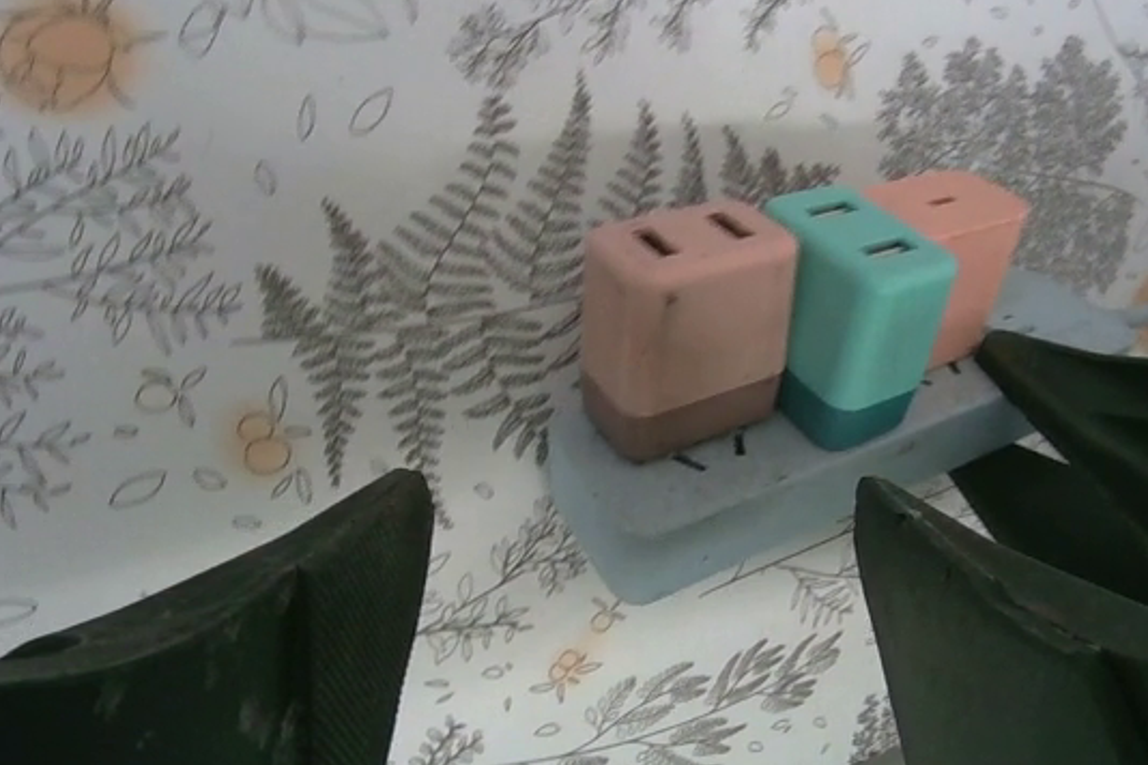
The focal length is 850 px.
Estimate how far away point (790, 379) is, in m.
0.191
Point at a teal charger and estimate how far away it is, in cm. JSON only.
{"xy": [871, 286], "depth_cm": 16.7}
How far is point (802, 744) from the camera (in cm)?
26.2
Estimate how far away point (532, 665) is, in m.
0.214
